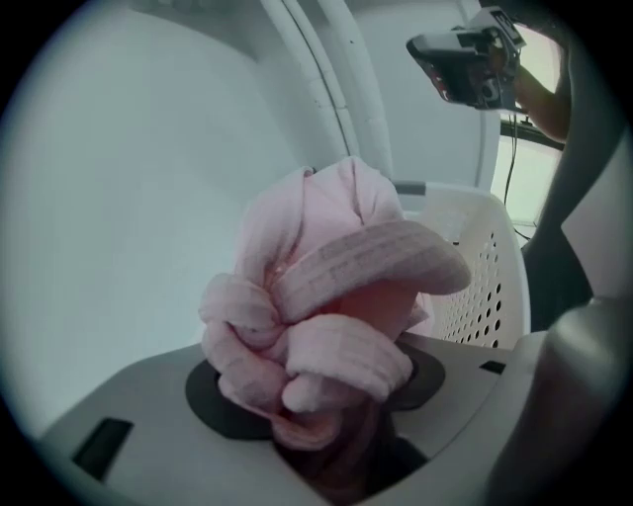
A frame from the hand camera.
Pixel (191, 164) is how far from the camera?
35.2cm.
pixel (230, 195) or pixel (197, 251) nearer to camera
Pixel (197, 251).
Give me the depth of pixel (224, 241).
49.1cm.
